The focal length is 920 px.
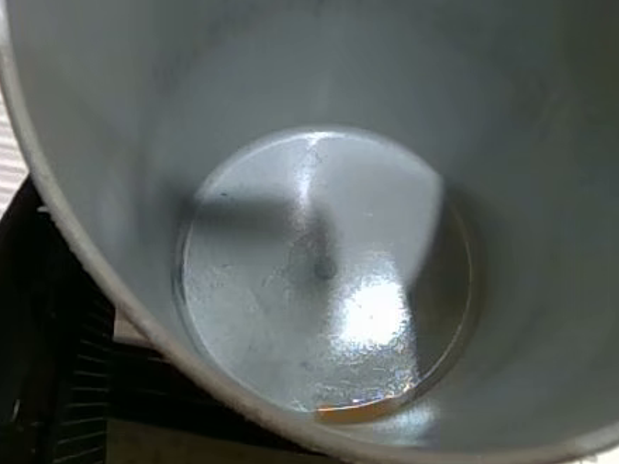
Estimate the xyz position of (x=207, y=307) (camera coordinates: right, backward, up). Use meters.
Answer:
(-0.019, -0.169, -0.014)

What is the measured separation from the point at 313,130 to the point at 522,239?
0.169 feet

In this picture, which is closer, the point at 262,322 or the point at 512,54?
the point at 512,54

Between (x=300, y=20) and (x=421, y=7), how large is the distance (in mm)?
20

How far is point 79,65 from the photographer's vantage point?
0.092 meters

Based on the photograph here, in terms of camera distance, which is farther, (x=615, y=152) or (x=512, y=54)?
(x=512, y=54)

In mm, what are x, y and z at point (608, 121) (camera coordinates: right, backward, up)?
(38, -118, 14)

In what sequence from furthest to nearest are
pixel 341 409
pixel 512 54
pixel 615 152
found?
1. pixel 341 409
2. pixel 512 54
3. pixel 615 152

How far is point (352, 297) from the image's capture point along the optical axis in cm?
17.1

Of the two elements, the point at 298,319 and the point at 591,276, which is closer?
the point at 591,276

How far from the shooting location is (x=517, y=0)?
0.424 ft

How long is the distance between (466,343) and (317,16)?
6.3cm

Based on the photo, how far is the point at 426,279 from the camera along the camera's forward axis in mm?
171

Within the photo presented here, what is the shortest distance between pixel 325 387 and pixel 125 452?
0.106 m

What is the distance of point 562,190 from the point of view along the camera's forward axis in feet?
0.440

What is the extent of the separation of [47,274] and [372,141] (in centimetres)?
9.5

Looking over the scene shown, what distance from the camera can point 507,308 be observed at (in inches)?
6.04

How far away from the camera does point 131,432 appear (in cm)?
25.1

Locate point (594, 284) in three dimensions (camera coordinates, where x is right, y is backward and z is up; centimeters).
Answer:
(3.6, -11.7, -0.7)

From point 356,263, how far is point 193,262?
31 mm

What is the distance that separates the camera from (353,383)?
163 millimetres

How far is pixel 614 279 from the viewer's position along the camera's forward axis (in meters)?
0.111

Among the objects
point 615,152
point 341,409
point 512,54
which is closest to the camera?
point 615,152
